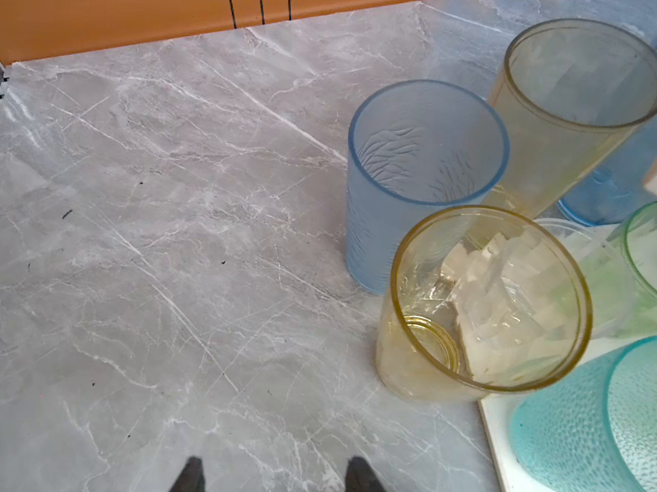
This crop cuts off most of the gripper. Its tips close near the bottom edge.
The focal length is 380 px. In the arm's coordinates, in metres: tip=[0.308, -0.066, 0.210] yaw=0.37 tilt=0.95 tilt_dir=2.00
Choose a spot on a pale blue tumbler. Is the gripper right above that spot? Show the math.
Pale blue tumbler: at (427, 131)
Spot straight below the gripper: (294, 478)
Error right in the picture ≈ 0.095 m
Error up in the picture ≈ 0.186 m
Picture right, in the arm's axes = (cos(yaw), sin(yaw)) = (cos(0.37), sin(0.37)) = (0.932, 0.362)
Picture up, in the arm's axes = (-sin(yaw), cos(yaw)) = (-0.362, 0.932)
Move = error right × picture right + error up × picture up = 0.095 × (0.932, 0.362) + 0.186 × (-0.362, 0.932) = (0.021, 0.208) m
New position = tip + move = (0.308, -0.066) + (0.021, 0.208) = (0.329, 0.142) m
Length of the move = √(0.021² + 0.208²) = 0.209 m
Lined up (within 0.02 m)? 0.209 ≥ 0.02, so no
